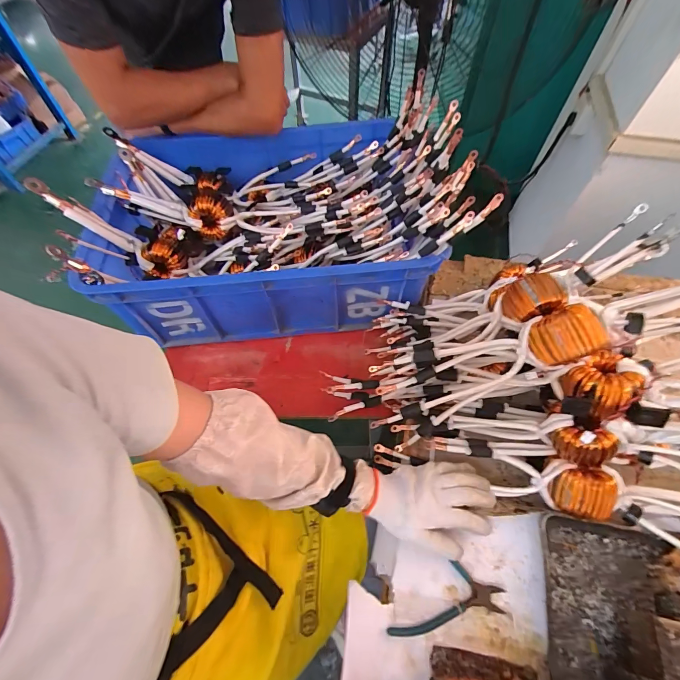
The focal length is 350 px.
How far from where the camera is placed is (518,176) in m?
1.602

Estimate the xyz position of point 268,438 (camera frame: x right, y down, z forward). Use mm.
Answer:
(-75, 103, 365)

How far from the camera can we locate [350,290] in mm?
625

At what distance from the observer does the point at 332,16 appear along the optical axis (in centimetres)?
104.4

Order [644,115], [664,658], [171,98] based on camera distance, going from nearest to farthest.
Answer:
[664,658]
[171,98]
[644,115]

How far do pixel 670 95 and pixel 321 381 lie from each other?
1.130m

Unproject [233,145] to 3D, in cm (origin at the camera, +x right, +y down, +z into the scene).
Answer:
(-23.1, -42.0, 75.0)

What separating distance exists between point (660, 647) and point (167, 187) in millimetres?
1051

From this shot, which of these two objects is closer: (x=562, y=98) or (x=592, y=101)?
(x=592, y=101)

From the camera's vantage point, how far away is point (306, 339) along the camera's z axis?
2.342 feet

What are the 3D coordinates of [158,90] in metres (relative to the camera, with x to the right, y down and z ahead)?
(-0.329, -0.455, 0.631)

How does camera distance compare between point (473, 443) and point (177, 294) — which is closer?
point (473, 443)

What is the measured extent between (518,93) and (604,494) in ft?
5.823

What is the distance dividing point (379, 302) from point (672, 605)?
1.803ft

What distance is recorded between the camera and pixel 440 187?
0.584m

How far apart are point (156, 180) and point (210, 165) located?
0.118 meters

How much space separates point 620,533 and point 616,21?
151.1 centimetres

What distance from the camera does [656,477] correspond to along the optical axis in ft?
1.737

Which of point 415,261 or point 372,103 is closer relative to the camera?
point 415,261

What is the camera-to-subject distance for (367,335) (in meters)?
0.713

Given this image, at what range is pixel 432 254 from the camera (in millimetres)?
557

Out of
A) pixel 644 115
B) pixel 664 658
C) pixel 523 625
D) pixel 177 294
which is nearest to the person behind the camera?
pixel 664 658

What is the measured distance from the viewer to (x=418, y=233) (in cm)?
57.8
